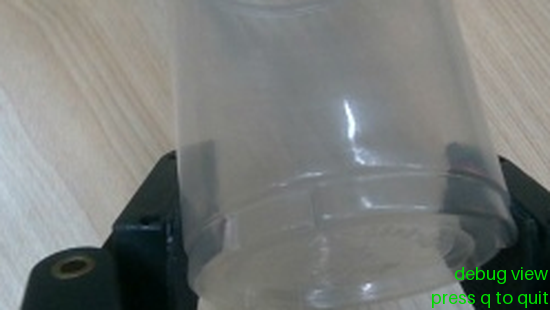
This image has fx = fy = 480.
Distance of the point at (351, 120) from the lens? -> The depth is 0.071 m.
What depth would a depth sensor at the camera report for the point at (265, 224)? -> Estimated at 0.068 m.
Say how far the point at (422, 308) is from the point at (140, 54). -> Just about 0.139 m.
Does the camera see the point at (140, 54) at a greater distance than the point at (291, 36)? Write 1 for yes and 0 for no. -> 1
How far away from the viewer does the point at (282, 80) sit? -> I'd estimate 0.073 m.
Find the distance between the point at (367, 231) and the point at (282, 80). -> They're about 0.026 m apart.
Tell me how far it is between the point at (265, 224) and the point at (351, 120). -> My estimate is 0.020 m.
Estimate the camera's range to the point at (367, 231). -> About 0.070 m.
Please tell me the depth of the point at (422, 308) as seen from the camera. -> The camera is 0.174 m from the point at (422, 308).
